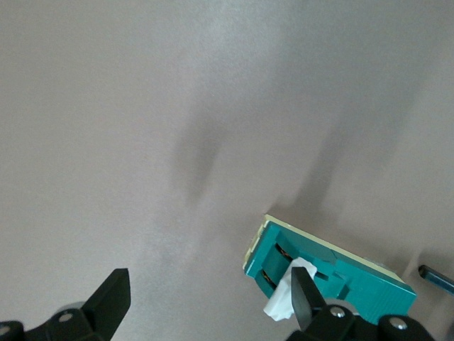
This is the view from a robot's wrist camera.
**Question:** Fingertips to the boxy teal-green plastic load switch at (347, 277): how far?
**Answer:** 9.9 cm.

